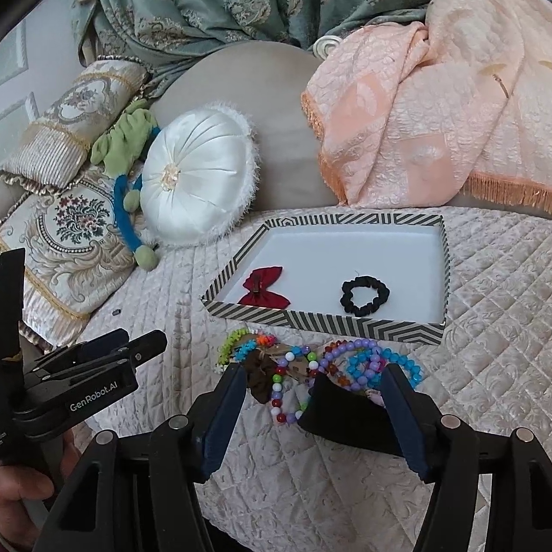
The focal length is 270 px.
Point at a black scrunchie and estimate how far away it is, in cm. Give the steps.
Position in the image: (361, 281)
Edge pixels: (342, 296), (388, 296)
Size in pixels = 388 - 342 = 46 px
True size: about 5.7 cm
Depth = focal length * true size / size in pixels = 270 * 5.7 / 46 = 33.5 cm
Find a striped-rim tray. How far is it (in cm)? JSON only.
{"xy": [235, 277], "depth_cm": 44.2}
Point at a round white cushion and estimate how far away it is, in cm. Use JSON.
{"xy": [199, 172], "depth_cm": 52.5}
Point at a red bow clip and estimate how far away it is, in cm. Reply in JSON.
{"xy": [259, 279], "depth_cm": 40.2}
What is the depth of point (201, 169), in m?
0.522
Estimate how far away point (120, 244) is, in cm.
60.0
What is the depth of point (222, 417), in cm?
8.2
